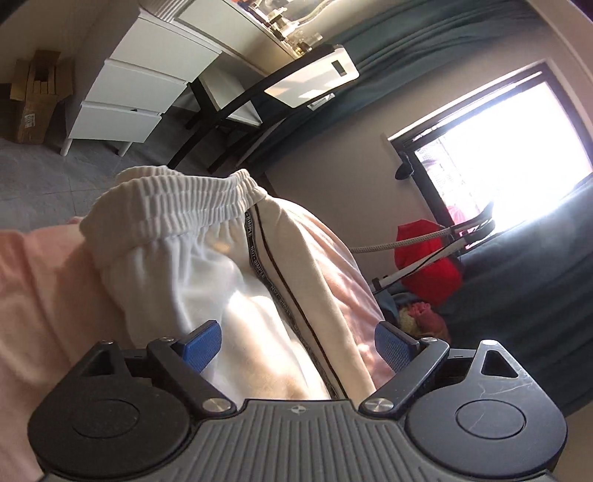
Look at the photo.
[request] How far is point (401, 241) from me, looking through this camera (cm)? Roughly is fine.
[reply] It's roughly 116 centimetres from the lens.
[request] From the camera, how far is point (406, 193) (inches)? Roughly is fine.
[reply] Roughly 61 inches.
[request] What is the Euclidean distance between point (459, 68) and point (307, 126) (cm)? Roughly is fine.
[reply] Looks like 111 centimetres.
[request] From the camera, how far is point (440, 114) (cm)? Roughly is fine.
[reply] Estimated at 141 centimetres.
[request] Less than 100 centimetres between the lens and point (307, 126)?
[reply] No.
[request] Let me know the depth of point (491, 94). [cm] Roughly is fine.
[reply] Approximately 126 centimetres.
